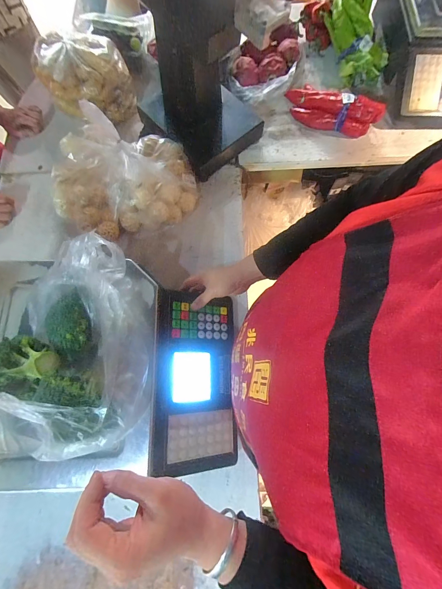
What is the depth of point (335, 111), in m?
0.658
